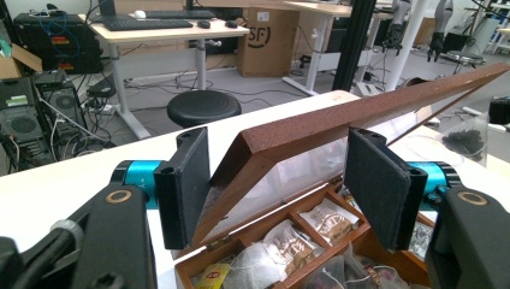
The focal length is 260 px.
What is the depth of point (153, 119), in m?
1.83
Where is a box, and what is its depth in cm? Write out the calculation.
Location: (266, 45)
Opposite edges: (239, 38), (293, 47)
Apparent size = √((293 − 239)² + (47 − 38)²) = 55 px
Real size ≈ 55.3 cm
Distance from the camera = focal length × real size / apparent size = 260 × 55.3 / 55 = 261.4 cm
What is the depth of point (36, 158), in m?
1.27
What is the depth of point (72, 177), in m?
0.37
